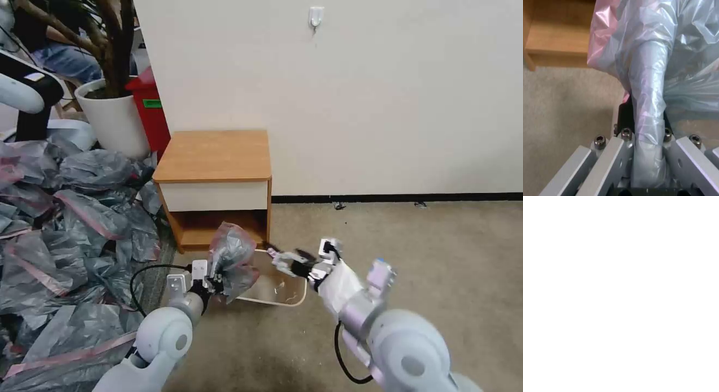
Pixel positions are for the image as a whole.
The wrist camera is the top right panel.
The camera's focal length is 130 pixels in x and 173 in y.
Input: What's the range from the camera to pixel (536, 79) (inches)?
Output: 16.3
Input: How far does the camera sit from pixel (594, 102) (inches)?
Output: 16.3
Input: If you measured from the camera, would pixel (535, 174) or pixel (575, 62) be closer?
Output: pixel (535, 174)
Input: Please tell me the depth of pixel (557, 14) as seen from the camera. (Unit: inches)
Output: 17.3
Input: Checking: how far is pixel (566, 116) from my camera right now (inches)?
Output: 15.1
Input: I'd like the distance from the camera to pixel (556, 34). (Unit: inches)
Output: 16.0
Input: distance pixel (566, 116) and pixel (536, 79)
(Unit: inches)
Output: 5.3
